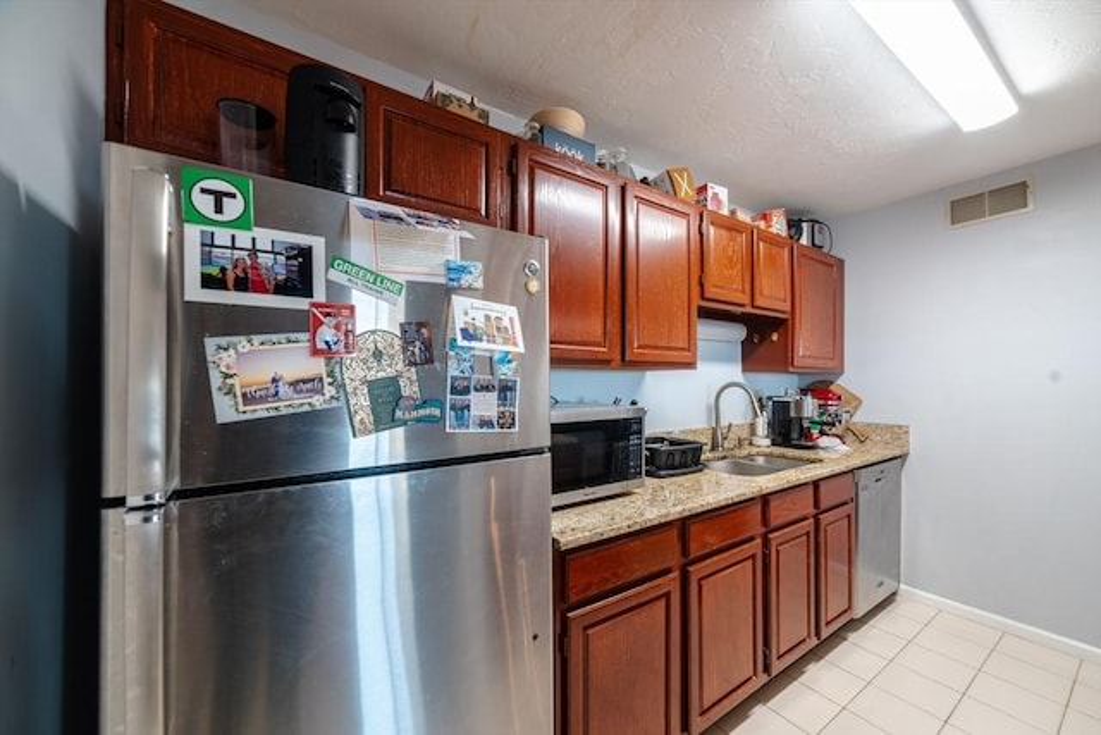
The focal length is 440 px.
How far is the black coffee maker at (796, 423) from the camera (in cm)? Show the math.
Edges: (793, 395), (793, 446)
True span ~ 31.4 cm
Apparent span = 446 - 395 = 51 px
Distance = focal length * true span / apparent span = 440 * 31.4 / 51 = 270.9 cm
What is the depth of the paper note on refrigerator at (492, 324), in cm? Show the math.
Edges: (451, 320), (521, 329)
True span ~ 15.6 cm
Apparent span = sqrt((521 - 451)**2 + (329 - 320)**2) = 71 px
Distance = focal length * true span / apparent span = 440 * 15.6 / 71 = 96.7 cm
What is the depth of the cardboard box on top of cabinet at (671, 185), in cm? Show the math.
Edges: (651, 179), (696, 200)
True span ~ 22.9 cm
Apparent span = sqrt((696 - 651)**2 + (200 - 179)**2) = 50 px
Distance = focal length * true span / apparent span = 440 * 22.9 / 50 = 201.5 cm
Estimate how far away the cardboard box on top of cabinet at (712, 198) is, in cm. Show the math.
Edges: (696, 197), (728, 197)
True span ~ 15.8 cm
Apparent span = 728 - 696 = 32 px
Distance = focal length * true span / apparent span = 440 * 15.8 / 32 = 217.2 cm
